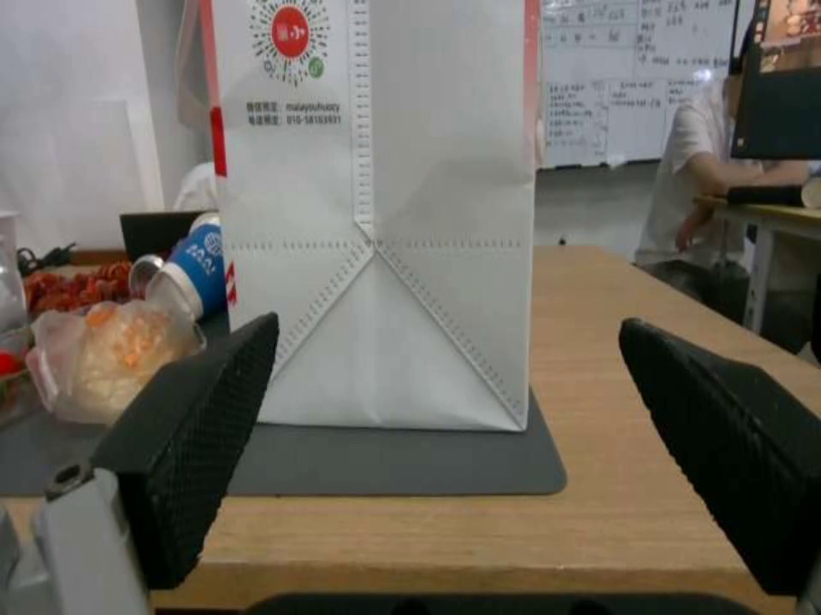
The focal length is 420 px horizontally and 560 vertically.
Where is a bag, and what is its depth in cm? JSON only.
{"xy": [375, 122], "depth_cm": 24.3}
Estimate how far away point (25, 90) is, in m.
0.80
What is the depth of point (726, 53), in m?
2.27
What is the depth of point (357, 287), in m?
0.26
